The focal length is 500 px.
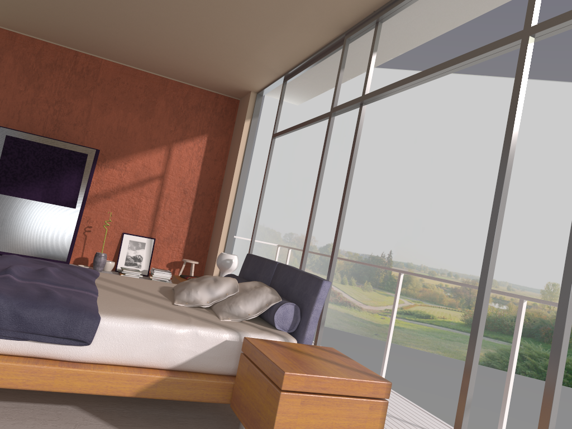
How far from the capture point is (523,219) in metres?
21.3

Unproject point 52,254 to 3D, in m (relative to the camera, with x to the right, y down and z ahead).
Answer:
(-2.96, 0.51, 6.27)

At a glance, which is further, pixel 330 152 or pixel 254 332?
pixel 330 152

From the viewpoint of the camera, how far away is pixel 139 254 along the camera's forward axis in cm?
706

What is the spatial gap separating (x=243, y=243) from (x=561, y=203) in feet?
47.7

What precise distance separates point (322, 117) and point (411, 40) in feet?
3.50

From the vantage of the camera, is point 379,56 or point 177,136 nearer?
point 379,56

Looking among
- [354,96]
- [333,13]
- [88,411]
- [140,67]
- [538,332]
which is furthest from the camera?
[354,96]

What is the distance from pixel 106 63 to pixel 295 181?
59.0 feet

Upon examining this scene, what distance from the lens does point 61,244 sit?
20.7ft

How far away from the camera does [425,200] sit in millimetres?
22658

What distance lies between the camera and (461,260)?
71.8 ft

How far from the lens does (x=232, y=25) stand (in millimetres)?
4990

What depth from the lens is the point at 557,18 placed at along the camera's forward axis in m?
2.35

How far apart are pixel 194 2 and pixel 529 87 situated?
21.1 metres

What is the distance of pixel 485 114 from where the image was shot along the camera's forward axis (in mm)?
22294

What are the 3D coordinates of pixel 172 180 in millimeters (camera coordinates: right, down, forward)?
(-1669, -496, 7272)

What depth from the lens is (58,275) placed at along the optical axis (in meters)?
3.36

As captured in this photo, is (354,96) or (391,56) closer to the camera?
(391,56)

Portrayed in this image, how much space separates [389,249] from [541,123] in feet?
28.2

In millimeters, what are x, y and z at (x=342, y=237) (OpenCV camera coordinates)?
(2677, 1105, 23620)

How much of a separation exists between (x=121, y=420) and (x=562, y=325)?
223 cm

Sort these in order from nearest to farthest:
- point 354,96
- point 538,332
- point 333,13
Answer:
point 333,13
point 538,332
point 354,96
